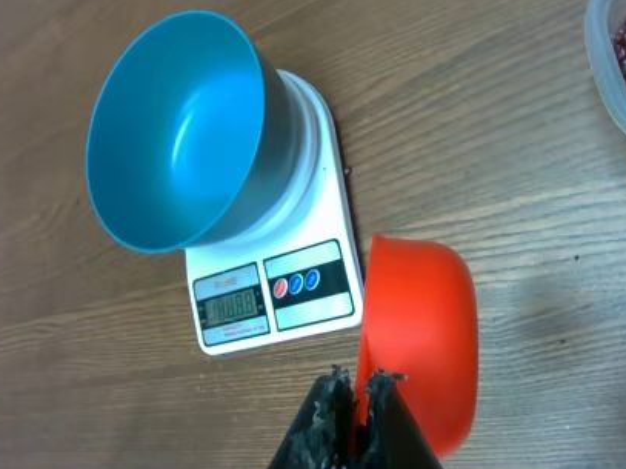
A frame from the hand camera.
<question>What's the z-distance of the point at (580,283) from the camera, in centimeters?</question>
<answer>28.5 centimeters.</answer>
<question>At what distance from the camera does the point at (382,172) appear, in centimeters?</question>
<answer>37.0 centimeters.</answer>
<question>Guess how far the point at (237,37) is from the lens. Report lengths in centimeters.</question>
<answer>33.9 centimeters.</answer>
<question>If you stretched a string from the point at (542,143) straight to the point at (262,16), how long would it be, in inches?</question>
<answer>11.2 inches.</answer>
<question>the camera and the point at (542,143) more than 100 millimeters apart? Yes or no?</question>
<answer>Yes.</answer>
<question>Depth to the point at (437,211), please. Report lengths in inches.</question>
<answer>13.4 inches.</answer>
